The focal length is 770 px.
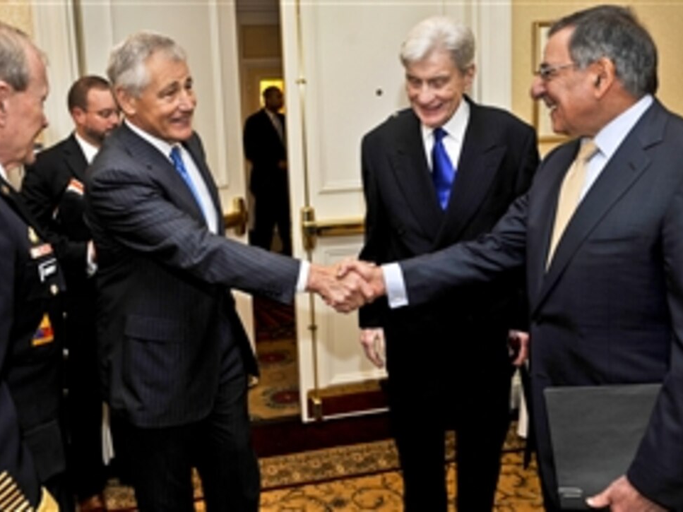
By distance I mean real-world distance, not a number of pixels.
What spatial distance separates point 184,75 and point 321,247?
1.83 meters

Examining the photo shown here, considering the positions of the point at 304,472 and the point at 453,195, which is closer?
the point at 453,195

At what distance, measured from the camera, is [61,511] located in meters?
1.70

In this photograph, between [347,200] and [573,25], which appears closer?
[573,25]

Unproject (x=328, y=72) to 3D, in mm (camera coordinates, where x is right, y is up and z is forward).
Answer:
(-64, 872, 3643)

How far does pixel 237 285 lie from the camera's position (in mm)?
2044

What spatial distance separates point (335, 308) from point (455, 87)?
0.75 metres

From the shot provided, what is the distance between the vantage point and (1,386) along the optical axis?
4.47ft

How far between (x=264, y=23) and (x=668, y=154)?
25.6 ft

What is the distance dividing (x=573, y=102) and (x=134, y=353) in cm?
123

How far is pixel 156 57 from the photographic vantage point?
1970 mm

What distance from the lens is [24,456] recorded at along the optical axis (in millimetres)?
1403

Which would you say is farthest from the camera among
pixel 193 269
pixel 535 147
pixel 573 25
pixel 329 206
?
pixel 329 206

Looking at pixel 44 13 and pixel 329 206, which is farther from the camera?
pixel 329 206

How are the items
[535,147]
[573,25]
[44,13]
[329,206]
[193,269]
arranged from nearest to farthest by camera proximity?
1. [573,25]
2. [193,269]
3. [535,147]
4. [44,13]
5. [329,206]

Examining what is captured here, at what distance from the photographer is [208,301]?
2.07 meters

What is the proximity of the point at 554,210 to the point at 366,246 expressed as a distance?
801 millimetres

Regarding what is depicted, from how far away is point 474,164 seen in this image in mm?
2246

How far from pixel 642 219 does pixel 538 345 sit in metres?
0.40

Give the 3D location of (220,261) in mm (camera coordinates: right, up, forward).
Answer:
(-320, -15, 2023)

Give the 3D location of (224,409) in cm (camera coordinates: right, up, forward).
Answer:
(-33, -43, 218)

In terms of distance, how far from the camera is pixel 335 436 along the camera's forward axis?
12.4 ft

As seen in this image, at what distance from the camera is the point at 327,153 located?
372 centimetres
